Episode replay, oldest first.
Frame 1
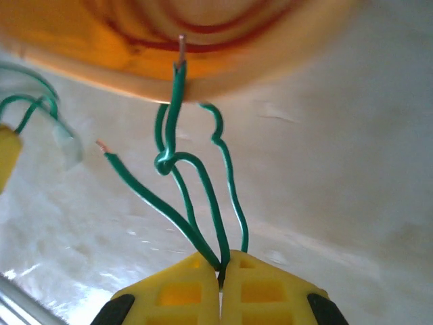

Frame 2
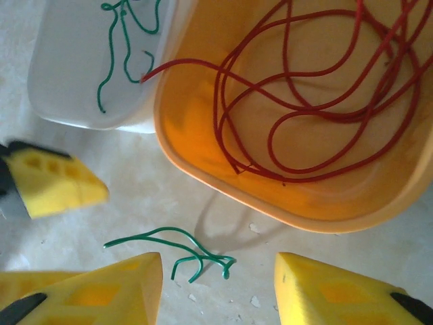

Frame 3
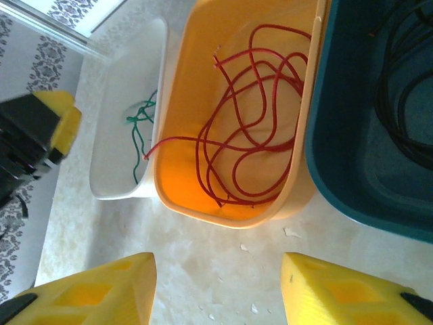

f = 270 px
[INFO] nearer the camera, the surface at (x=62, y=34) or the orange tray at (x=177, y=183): the orange tray at (x=177, y=183)
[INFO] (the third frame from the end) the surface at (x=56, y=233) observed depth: 0.22 m
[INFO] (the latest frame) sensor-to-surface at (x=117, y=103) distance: 0.43 m
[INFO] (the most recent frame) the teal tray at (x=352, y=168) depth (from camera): 0.20 m
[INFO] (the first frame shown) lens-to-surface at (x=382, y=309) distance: 0.11 m
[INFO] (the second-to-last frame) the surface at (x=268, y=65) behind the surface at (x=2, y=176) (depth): 0.05 m
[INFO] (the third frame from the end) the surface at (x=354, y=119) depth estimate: 0.11 m
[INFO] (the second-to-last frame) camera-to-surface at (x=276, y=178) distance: 0.20 m
